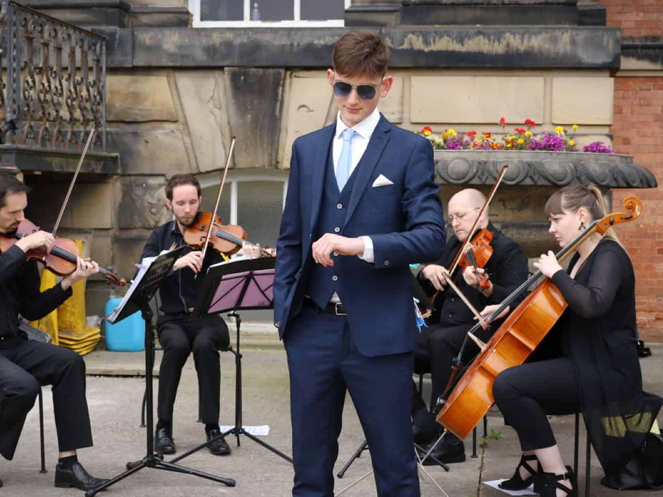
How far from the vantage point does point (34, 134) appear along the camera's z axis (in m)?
7.94

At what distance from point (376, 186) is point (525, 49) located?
16.3 feet

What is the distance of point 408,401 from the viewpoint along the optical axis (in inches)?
127

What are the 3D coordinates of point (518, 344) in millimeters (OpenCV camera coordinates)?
(788, 405, 4168)

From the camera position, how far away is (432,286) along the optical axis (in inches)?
222

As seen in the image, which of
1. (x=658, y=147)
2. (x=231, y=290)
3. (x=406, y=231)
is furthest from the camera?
(x=658, y=147)

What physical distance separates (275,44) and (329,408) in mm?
5230

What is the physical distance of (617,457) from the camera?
13.4 feet

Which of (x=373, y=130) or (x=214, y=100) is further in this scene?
(x=214, y=100)

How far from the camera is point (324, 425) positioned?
3203mm

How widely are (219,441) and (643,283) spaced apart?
16.9ft

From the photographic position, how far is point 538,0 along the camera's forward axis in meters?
7.68

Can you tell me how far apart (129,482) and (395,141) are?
94.8 inches

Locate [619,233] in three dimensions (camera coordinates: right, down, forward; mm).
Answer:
(2616, -140, 8967)

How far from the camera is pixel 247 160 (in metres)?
8.13

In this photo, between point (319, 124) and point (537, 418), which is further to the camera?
point (319, 124)

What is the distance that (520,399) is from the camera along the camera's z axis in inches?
161

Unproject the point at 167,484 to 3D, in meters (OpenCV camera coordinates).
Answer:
(-0.77, 1.11, 4.64)

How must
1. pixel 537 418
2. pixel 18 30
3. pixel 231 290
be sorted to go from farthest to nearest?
pixel 18 30 → pixel 231 290 → pixel 537 418

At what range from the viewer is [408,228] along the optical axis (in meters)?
3.10

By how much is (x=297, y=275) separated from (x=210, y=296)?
5.54 ft

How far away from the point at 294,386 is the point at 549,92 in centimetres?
517

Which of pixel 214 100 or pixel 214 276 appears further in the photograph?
pixel 214 100
